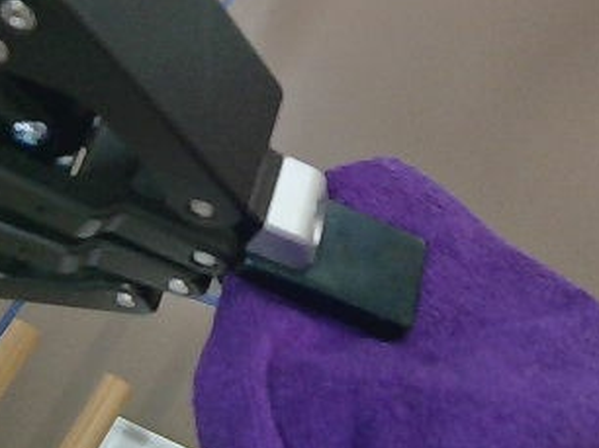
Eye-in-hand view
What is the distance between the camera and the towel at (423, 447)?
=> 173 mm
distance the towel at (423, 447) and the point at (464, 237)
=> 48 mm
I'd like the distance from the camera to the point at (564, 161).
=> 525 mm
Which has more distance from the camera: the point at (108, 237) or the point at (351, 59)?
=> The point at (351, 59)
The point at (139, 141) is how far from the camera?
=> 156 mm
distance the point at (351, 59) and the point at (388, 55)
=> 29 mm
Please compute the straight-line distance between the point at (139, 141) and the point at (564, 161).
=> 412 mm
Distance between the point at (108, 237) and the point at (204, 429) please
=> 43 mm
